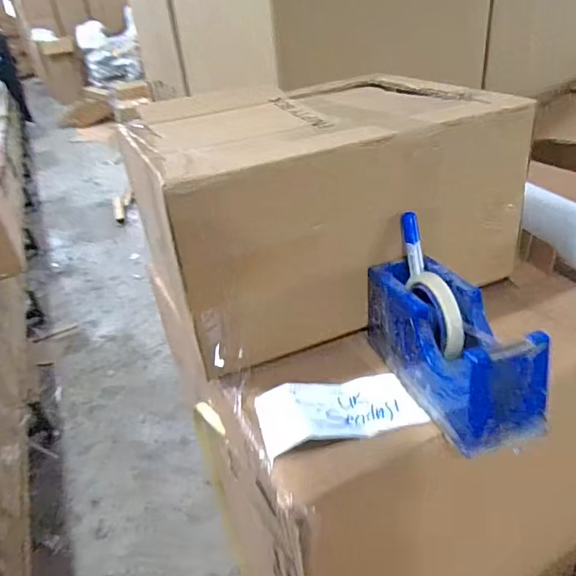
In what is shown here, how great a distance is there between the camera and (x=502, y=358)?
0.383m

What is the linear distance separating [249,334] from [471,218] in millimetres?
300

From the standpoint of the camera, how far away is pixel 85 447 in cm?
217.0

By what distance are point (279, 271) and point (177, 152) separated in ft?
0.512

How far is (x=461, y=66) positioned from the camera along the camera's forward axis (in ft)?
3.814

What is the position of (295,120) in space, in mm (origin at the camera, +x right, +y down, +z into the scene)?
(9, -200, 594)

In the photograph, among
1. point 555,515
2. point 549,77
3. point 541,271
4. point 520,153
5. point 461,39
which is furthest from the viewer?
point 549,77

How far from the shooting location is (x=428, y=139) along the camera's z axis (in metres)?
0.502

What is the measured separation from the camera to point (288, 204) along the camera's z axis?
487 millimetres

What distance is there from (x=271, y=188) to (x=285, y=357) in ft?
0.605

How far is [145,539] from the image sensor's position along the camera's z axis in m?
1.782

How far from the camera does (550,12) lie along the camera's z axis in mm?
1284

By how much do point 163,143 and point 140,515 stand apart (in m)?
1.682

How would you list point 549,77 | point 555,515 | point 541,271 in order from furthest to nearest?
point 549,77
point 555,515
point 541,271

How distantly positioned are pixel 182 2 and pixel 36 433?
1.816 meters

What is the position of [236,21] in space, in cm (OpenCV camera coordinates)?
(-14.4, -74.2, 138.5)

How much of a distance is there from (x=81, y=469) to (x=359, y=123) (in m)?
2.066

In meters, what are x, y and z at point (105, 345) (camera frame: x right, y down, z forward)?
(-0.982, 0.310, 2.666)

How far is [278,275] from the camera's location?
1.676 feet

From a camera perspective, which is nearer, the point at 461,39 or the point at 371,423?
the point at 371,423

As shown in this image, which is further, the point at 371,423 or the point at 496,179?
the point at 496,179

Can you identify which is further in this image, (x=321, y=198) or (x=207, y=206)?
(x=321, y=198)

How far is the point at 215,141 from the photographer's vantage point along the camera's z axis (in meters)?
0.535
